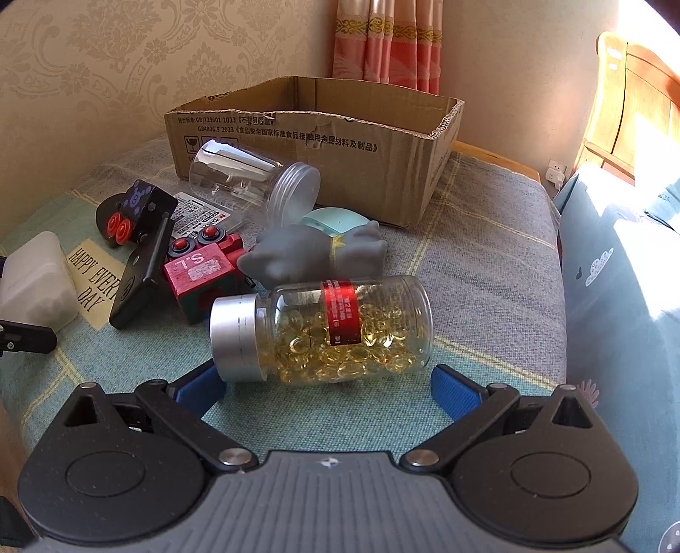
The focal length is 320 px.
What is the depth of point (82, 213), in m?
0.266
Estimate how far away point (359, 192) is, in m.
0.223
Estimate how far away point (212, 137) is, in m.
0.241
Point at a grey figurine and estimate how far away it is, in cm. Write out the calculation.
Position in the image: (293, 254)
Opposite edges: (236, 262), (387, 245)
Size in the image = √((387 − 236)² + (262 − 245)²) = 152 px
Actual size ≈ 7.5 cm
Distance from the camera = focal length × actual size / size in the image = 320 × 7.5 / 152 = 15.8 cm
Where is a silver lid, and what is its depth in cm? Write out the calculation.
Position in the image: (232, 315)
Opposite edges: (231, 296), (241, 381)
Size in the image = √((241 − 231)² + (381 − 296)²) = 86 px
Actual size ≈ 3.6 cm
Distance from the camera = focal length × actual size / size in the image = 320 × 3.6 / 86 = 13.4 cm
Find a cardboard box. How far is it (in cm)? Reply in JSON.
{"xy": [378, 143], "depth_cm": 18.9}
